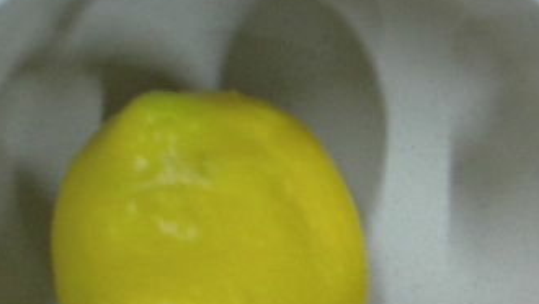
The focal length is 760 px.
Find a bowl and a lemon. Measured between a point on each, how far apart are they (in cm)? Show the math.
Bowl: pixel (487, 129), depth ≈ 16.8 cm
Lemon: pixel (211, 247), depth ≈ 13.8 cm
Difference across the image ≈ 6.5 cm
Depth difference = 16.8 - 13.8 = 3.0 cm
Straight-line distance = sqrt(difference across the image^2 + depth difference^2) = sqrt(6.5^2 + 3.0^2) = 7.2 cm
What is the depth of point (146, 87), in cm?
19.0
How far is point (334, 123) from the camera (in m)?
0.196
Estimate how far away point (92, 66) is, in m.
0.187
